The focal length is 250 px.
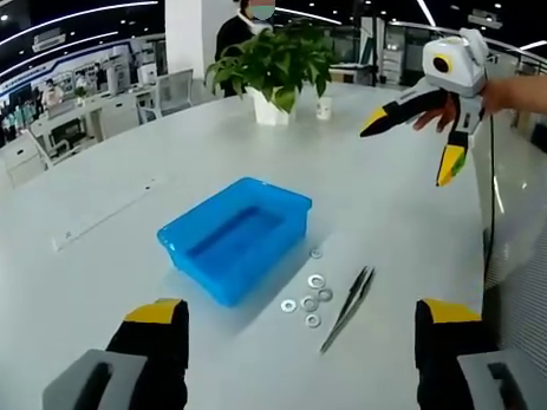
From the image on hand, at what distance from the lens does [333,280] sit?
271mm

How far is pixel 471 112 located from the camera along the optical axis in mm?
211

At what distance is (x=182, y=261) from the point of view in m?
0.247

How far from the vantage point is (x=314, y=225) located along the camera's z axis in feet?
1.171

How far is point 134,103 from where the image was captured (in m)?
2.185

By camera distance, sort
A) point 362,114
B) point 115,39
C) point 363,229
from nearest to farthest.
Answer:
point 363,229
point 362,114
point 115,39

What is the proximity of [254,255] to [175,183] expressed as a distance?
0.312 meters

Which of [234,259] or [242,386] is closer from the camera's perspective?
[242,386]

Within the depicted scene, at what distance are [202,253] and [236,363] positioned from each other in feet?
0.511

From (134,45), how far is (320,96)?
5.648 metres

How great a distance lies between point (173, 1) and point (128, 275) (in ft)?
13.119

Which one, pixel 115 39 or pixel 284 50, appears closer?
pixel 284 50

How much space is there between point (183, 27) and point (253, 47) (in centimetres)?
310.0

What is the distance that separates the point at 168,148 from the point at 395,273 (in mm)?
643

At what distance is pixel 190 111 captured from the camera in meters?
1.039

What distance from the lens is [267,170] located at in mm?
505

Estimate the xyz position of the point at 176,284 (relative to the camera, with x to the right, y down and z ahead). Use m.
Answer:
(-0.119, 0.097, 0.278)

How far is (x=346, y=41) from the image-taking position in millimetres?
4503

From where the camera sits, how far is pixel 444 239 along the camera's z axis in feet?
0.988

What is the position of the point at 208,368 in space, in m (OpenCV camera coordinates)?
(-0.064, 0.152, 0.192)

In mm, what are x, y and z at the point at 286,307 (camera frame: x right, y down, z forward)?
(12, 109, 248)

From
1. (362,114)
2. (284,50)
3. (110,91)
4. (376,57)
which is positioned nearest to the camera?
(284,50)

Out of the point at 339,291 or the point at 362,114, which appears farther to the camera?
the point at 362,114
